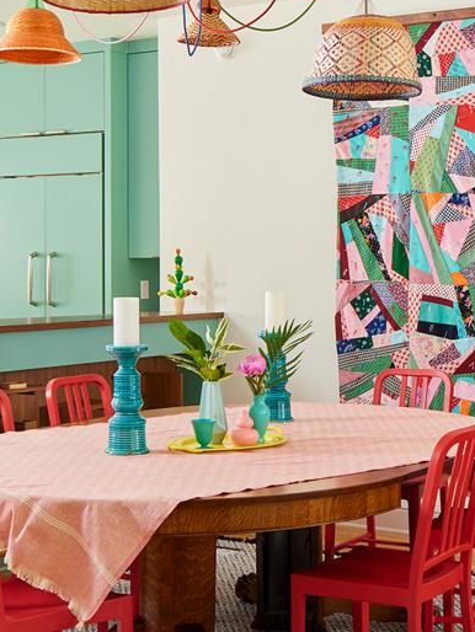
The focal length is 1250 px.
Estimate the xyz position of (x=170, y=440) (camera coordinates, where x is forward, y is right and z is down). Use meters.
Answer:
(3.51, -0.19, 0.35)

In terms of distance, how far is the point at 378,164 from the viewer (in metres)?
5.73

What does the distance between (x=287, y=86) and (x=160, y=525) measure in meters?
3.66

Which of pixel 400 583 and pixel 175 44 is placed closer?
pixel 400 583

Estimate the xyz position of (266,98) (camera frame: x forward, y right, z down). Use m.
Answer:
(6.07, 0.14, -1.04)

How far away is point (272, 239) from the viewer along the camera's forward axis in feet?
20.0

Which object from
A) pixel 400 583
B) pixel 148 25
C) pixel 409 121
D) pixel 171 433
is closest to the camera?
pixel 400 583

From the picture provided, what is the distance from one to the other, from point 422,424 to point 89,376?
1161mm

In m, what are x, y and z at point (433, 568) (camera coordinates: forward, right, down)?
(3.14, 0.50, 0.64)

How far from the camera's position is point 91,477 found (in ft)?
9.80

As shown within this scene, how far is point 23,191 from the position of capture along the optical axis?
7263 millimetres

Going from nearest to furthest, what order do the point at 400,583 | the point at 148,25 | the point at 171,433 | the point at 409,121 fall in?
the point at 400,583, the point at 171,433, the point at 409,121, the point at 148,25

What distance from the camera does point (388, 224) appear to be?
570cm

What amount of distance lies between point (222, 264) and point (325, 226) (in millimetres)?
618

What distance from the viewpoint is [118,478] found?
2.97 meters

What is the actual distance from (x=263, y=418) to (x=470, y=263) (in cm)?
224

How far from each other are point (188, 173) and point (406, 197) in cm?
122

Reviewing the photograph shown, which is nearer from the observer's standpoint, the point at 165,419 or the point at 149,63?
the point at 165,419

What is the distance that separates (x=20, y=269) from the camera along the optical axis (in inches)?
287

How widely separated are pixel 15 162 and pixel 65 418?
240cm

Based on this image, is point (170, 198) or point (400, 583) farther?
point (170, 198)

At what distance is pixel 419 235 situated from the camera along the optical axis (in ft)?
18.4

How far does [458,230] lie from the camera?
5525 mm
